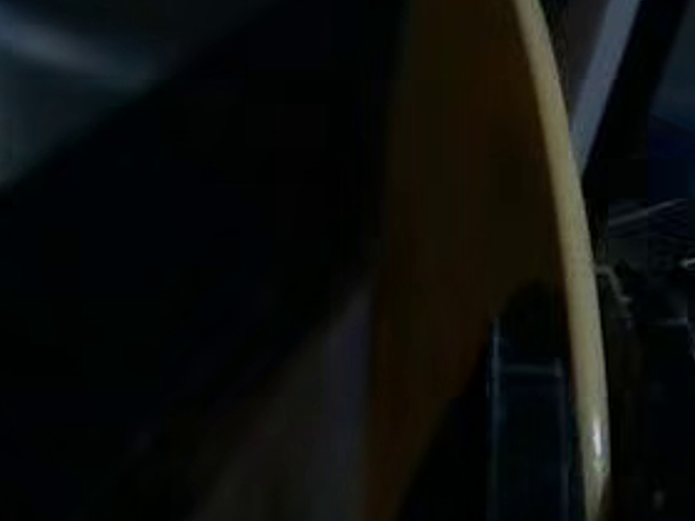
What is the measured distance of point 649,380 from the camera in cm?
7.8

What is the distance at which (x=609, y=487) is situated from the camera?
0.076 meters

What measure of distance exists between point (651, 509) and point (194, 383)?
0.461ft

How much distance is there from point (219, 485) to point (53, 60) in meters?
0.518

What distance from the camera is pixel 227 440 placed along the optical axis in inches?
8.50

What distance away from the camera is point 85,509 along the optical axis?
6.95 inches

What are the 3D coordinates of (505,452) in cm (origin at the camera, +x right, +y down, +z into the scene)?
(1.2, 1.4, 7.5)

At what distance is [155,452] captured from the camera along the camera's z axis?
0.190m

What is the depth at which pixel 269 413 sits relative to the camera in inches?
9.11

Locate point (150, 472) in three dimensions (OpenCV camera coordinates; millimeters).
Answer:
(-35, 38, 191)

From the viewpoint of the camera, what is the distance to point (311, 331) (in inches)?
9.41

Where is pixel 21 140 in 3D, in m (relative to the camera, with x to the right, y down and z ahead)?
(-0.196, -0.074, 0.637)

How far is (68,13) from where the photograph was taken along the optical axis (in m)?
0.683

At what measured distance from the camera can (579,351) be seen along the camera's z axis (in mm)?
81

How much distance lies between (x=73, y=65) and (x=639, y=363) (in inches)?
25.46
